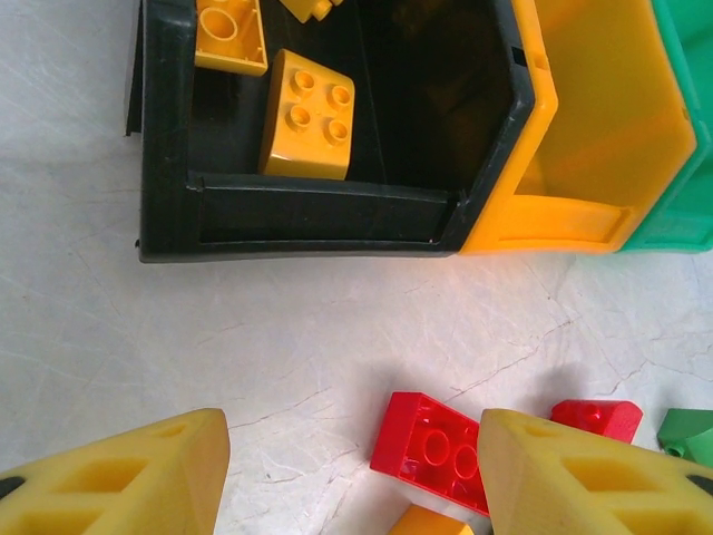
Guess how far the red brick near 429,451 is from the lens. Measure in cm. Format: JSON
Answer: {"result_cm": 16.5}
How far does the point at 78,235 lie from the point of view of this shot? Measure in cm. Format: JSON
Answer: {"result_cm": 14.1}
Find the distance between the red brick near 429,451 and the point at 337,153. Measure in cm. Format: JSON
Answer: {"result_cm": 12.0}
